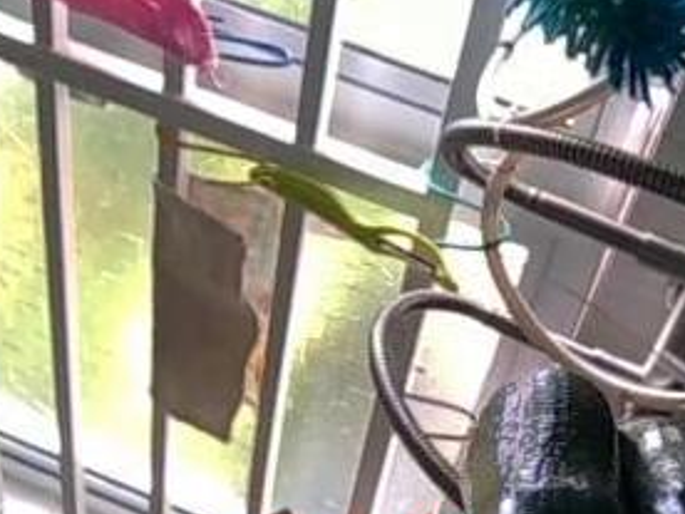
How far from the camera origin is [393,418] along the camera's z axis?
22.27 inches

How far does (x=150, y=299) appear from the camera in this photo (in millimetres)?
974

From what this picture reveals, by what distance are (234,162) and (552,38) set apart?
1.382 ft

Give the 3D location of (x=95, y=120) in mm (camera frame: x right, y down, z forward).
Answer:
(-197, -110, 881)

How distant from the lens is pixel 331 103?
75.0 cm

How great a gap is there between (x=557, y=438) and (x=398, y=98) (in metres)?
0.688

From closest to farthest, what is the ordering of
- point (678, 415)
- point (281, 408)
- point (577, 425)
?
point (577, 425)
point (678, 415)
point (281, 408)

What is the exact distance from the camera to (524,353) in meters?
0.767

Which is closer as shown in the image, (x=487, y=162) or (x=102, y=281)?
(x=487, y=162)

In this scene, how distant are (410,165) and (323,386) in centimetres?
23.6

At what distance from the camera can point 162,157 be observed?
813 millimetres

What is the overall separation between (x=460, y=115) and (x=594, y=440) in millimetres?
618

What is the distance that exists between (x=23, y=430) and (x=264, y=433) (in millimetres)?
400

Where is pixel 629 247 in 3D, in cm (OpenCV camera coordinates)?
(16.3, -0.7, 55.6)

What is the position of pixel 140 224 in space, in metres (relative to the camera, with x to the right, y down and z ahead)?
(-0.172, -0.027, 0.926)

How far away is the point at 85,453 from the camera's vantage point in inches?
45.26

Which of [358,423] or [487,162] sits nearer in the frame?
[487,162]

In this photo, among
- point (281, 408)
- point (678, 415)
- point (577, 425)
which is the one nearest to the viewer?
point (577, 425)

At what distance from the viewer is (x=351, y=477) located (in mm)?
954

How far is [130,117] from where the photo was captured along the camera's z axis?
0.863 meters

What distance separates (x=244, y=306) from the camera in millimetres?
851

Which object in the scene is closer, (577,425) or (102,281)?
(577,425)
